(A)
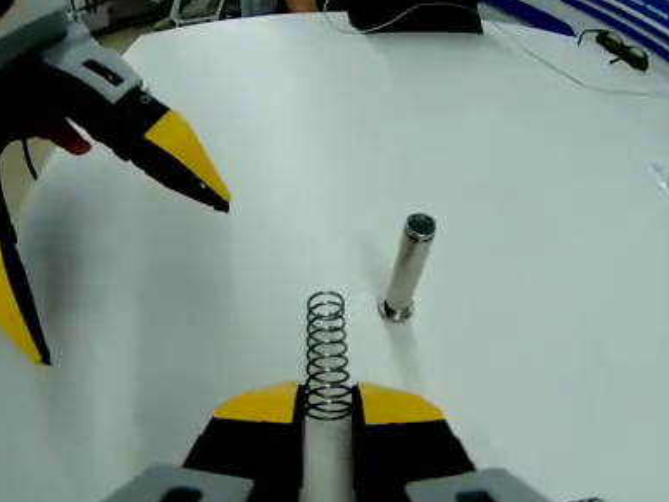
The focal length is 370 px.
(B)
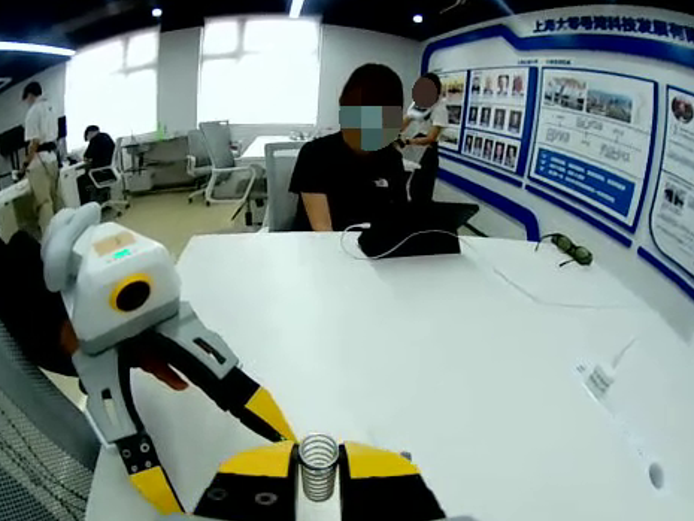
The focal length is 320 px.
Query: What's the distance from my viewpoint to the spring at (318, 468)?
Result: The spring at (318, 468) has a depth from the camera of 104 mm.
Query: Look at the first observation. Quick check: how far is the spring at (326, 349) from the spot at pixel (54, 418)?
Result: The estimated distance from the spot at pixel (54, 418) to the spring at (326, 349) is 136 mm.
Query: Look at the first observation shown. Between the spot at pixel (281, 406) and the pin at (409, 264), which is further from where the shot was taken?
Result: Looking at the pin at (409, 264) and the spot at pixel (281, 406), the one further back is the pin at (409, 264).
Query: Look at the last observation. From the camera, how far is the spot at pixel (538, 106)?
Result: From where the picture was taken, the spot at pixel (538, 106) is about 2122 mm away.
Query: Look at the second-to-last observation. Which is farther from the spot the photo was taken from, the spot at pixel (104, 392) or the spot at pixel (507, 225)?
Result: Comparing how far the spot at pixel (104, 392) and the spot at pixel (507, 225) are from the camera, the farther is the spot at pixel (507, 225).
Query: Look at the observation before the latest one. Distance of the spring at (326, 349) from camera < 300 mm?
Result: yes
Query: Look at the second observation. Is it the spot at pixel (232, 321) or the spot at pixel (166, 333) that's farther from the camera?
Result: Ranking the spot at pixel (232, 321) and the spot at pixel (166, 333) by depth, the farther comes out as the spot at pixel (232, 321).
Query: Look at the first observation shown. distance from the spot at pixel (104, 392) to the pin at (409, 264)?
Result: From the spot at pixel (104, 392) to the pin at (409, 264) it is 145 mm.
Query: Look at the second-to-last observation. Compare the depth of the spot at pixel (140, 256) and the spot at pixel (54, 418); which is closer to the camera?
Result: Of the two, the spot at pixel (140, 256) and the spot at pixel (54, 418), the one nearest the camera is the spot at pixel (54, 418).
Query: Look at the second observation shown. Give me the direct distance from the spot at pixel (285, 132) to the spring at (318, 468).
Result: The vector from the spot at pixel (285, 132) to the spring at (318, 468) has a length of 4526 mm.
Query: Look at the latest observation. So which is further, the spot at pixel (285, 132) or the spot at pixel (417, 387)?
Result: Between the spot at pixel (285, 132) and the spot at pixel (417, 387), the more distant from the lens is the spot at pixel (285, 132).
